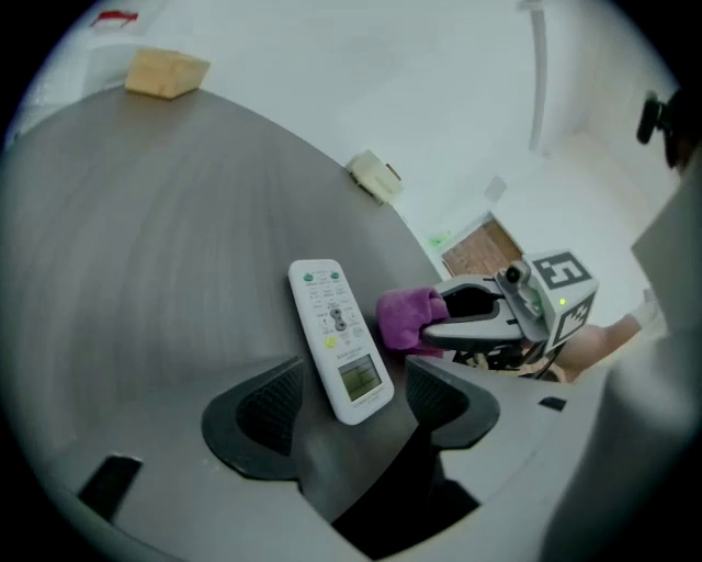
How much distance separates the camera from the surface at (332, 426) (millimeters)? 94 mm.
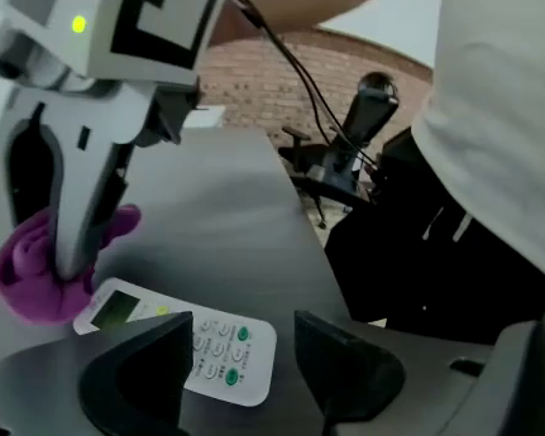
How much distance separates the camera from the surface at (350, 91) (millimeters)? 1585 mm.
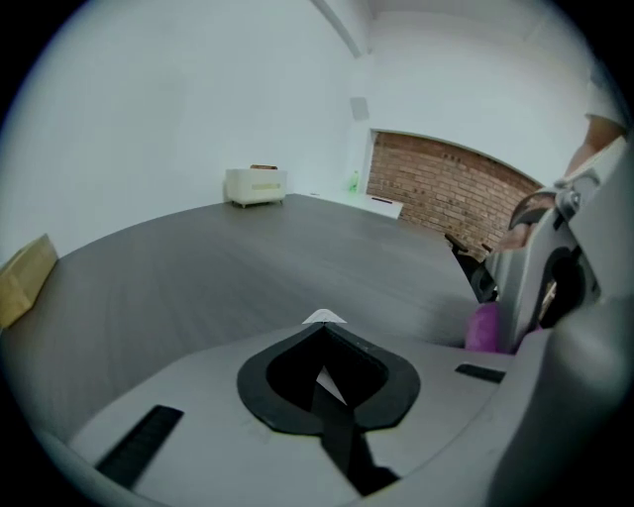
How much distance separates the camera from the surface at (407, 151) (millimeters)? 1236 mm.
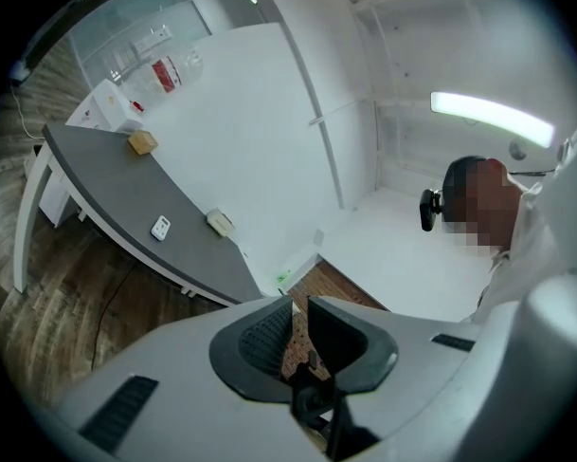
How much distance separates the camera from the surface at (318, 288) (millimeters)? 1844 mm.
